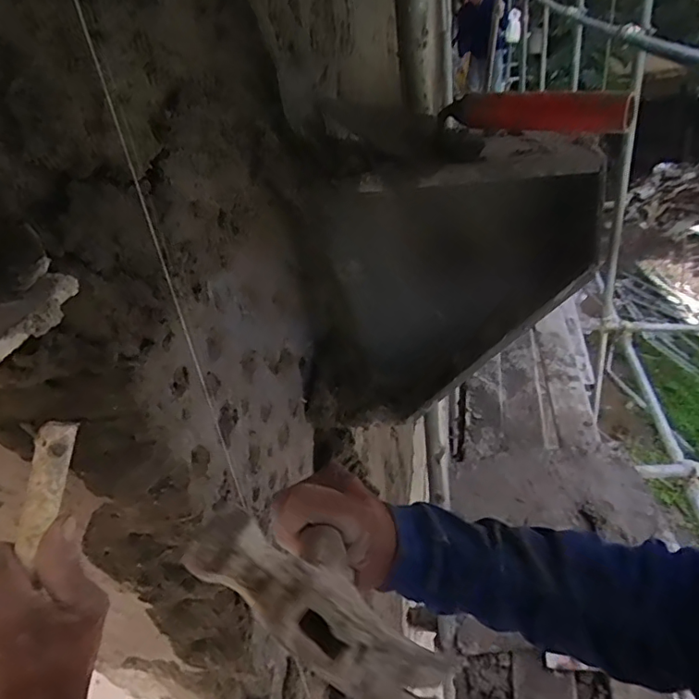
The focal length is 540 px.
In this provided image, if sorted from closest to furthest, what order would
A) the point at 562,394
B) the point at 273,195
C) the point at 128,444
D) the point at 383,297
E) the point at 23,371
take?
the point at 23,371 < the point at 128,444 < the point at 273,195 < the point at 383,297 < the point at 562,394

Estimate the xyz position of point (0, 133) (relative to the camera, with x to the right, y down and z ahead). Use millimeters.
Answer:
(-212, -131, 328)

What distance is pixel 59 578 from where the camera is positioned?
0.339m

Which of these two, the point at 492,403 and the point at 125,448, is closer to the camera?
the point at 125,448

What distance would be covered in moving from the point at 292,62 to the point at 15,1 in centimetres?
31.6

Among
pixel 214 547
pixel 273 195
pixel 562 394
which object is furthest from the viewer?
pixel 562 394

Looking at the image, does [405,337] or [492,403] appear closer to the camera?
[405,337]

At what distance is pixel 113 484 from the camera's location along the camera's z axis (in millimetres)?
388

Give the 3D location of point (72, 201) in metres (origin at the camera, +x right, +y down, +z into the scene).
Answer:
(-0.182, -0.098, 0.356)

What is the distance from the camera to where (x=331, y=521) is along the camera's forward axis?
0.324m

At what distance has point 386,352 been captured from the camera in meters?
0.712

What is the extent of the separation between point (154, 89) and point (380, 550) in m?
0.380

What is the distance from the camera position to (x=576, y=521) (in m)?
1.586

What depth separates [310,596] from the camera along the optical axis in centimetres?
19.6

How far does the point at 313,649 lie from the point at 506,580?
221 mm

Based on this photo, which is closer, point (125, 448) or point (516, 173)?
point (125, 448)

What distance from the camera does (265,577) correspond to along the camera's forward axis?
7.85 inches

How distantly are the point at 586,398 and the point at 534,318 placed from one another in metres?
1.609

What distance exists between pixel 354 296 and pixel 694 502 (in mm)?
1778

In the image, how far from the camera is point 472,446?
1.966 meters

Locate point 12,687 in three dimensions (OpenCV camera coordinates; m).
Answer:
(-0.193, 0.193, 0.309)

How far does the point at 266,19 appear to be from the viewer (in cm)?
52.9

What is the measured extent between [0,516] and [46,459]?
0.440 feet
